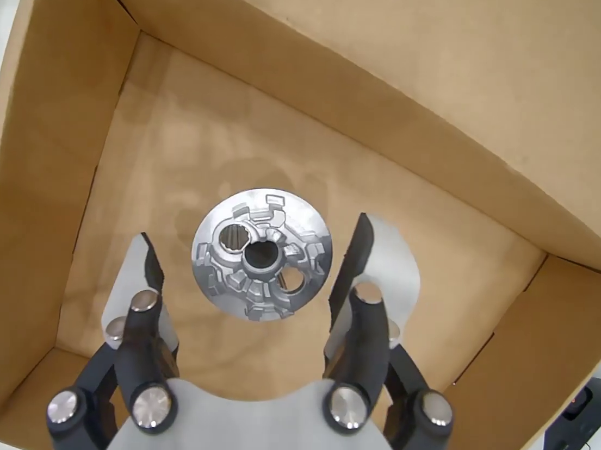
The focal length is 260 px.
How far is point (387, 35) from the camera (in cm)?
9.1
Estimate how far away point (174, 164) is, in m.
0.17
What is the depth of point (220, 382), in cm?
20.5
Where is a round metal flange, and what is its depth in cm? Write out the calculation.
Position in the image: (287, 247)
Edge pixels: (213, 303), (310, 205)
Size in pixels = √((310 − 213)² + (303 − 205)²) = 138 px
Physical size ≈ 6.7 cm
Distance from the camera = focal length × physical size ÷ size in pixels = 260 × 6.7 ÷ 138 = 12.6 cm
